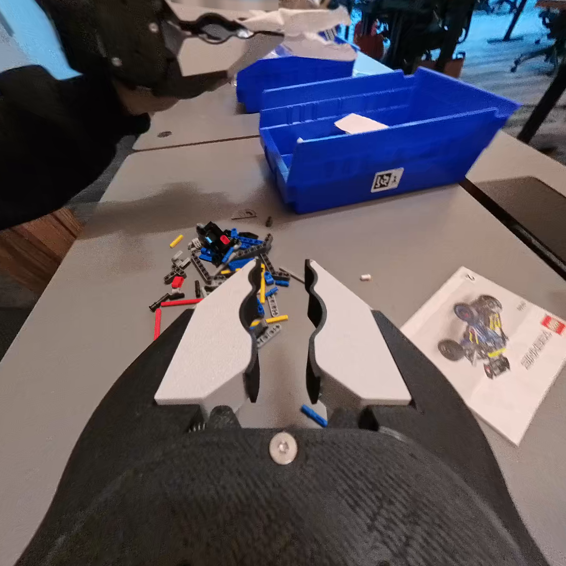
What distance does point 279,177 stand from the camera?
33.3cm

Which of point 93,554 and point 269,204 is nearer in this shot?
point 93,554

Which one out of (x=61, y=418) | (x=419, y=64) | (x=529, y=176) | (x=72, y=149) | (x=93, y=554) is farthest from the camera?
(x=419, y=64)

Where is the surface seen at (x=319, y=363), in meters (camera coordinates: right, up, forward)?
(0.011, -0.024, 0.072)

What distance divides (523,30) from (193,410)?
7.198 m

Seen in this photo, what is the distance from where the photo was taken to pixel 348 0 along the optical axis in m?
3.356

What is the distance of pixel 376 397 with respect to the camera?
6.3cm

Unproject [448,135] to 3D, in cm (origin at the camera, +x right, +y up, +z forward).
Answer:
(20.4, 18.2, 29.3)

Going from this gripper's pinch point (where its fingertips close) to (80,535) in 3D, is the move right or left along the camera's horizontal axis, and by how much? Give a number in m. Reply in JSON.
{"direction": "left", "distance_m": 0.033}

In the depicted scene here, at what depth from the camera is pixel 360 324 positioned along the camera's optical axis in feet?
0.284

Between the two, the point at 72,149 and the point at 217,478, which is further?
the point at 72,149

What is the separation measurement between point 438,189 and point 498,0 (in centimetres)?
797.6

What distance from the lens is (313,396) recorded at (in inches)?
7.17

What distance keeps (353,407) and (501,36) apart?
22.409 feet

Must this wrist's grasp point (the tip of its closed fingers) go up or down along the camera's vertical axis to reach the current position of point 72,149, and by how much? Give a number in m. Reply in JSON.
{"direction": "up", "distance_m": 0.138}

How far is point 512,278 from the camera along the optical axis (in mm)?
254

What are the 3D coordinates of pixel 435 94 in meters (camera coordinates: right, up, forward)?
(0.249, 0.309, 0.388)

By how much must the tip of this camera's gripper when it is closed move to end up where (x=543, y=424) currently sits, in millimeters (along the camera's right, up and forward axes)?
(191, -118, 22)

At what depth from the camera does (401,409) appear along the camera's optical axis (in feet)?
0.199

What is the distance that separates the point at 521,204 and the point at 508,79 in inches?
161.89

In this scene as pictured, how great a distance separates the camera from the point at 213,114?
63.4cm

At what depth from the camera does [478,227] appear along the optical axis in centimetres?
30.5

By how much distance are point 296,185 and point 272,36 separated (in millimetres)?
135

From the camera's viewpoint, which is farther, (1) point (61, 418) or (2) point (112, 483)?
(1) point (61, 418)

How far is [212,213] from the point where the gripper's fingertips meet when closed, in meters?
0.252

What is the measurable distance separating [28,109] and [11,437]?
1.000ft

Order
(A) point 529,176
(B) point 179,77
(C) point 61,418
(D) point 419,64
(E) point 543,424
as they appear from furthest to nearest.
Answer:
(D) point 419,64
(A) point 529,176
(B) point 179,77
(C) point 61,418
(E) point 543,424
